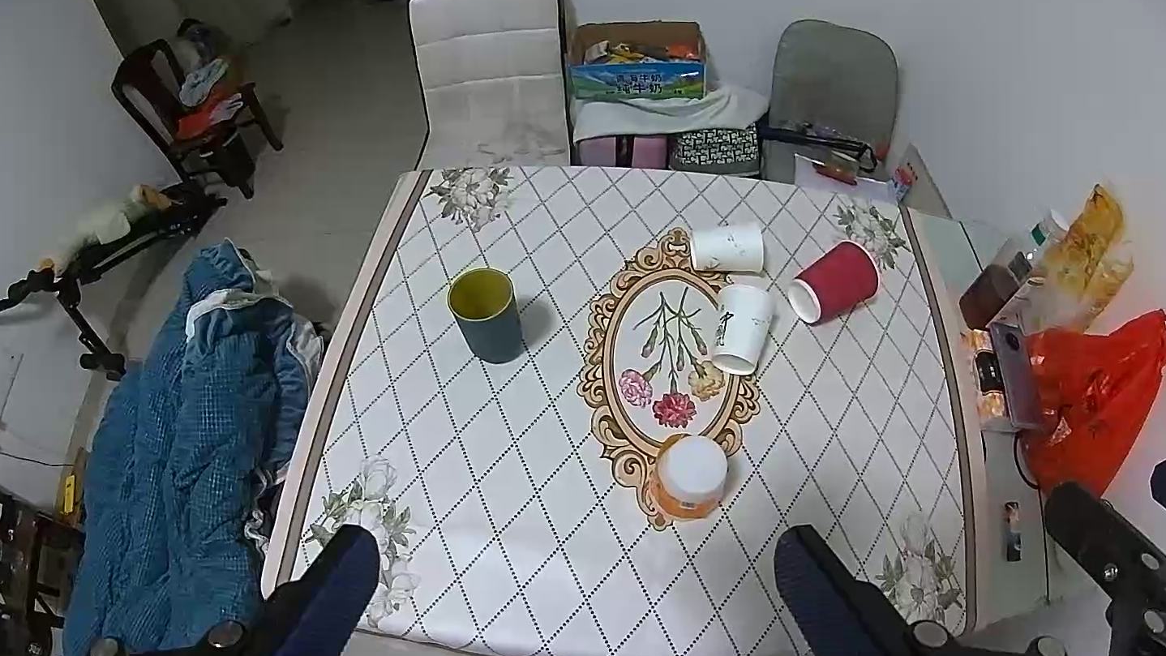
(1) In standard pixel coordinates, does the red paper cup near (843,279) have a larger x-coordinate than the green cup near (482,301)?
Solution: yes
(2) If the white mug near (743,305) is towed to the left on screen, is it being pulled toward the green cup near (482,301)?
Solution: yes
